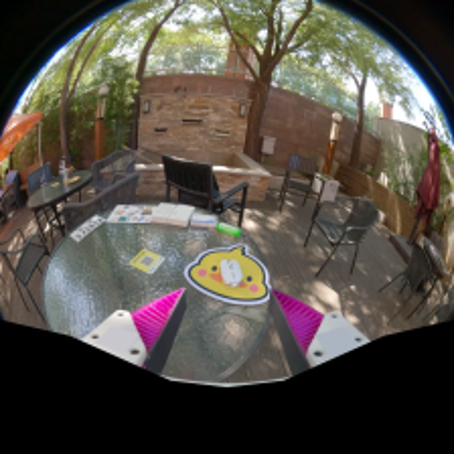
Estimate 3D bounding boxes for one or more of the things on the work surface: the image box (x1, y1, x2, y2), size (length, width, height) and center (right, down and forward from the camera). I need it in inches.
- yellow duck placemat: [184, 245, 272, 306], [8.9, 8.9, 1.0], [0.4, 5.0, 19.1] in

